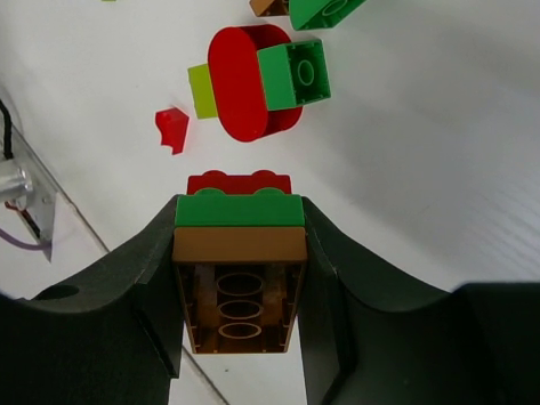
how wide would u say the green brick near (292,66) is
(in cm) -> The green brick near (292,66): about 3.5cm.
What is the distance between the camera and the green brick near (292,66), in cm? -> The green brick near (292,66) sits about 22.5cm away.
